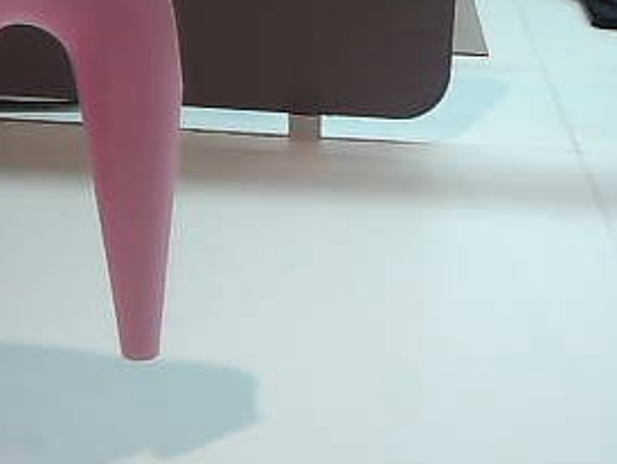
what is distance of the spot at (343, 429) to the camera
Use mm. Looks like 421 mm.
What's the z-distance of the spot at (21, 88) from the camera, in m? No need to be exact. 0.74 m, roughly.
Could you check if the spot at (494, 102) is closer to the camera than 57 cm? no
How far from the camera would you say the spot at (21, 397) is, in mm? Roughly 442 mm.
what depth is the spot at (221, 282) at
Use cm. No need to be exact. I'd estimate 54 cm.
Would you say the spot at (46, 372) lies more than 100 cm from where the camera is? no
